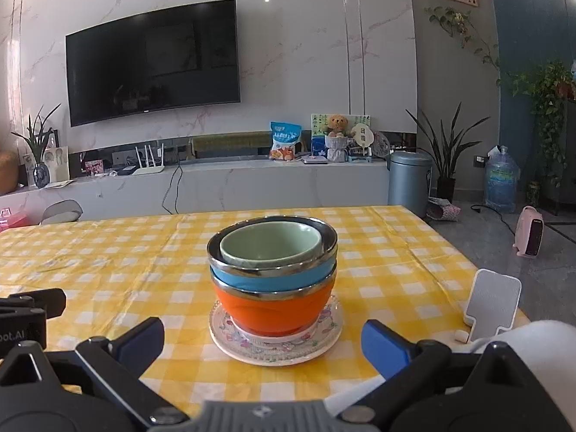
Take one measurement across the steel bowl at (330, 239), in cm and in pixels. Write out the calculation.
True size ≈ 12.3 cm
Edge pixels: (207, 248), (336, 244)
Size in pixels = √((336 − 207)² + (248 − 244)²) = 129 px
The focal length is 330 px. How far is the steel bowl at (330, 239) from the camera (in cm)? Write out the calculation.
Depth = focal length × true size / size in pixels = 330 × 12.3 / 129 = 31.5 cm
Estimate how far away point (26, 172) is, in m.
2.089
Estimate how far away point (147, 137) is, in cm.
201.7
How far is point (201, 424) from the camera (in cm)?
5.2
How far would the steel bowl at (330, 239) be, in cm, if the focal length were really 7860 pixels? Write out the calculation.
Depth = focal length × true size / size in pixels = 7860 × 12.3 / 129 = 749.4 cm
